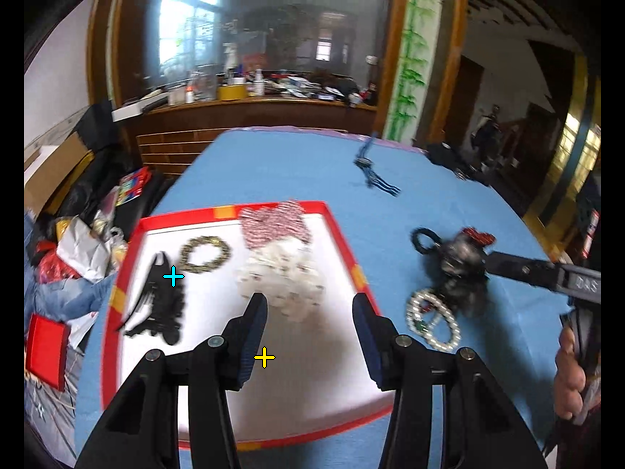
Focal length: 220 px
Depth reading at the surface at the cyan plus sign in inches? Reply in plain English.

The surface at the cyan plus sign has a depth from the camera of 7.7 inches.

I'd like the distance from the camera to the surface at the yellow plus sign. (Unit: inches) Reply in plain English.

The camera sees the surface at the yellow plus sign at a depth of 6.8 inches.

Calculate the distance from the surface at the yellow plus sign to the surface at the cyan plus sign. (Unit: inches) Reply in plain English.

As the crow flies, the surface at the yellow plus sign to the surface at the cyan plus sign is 4.9 inches.

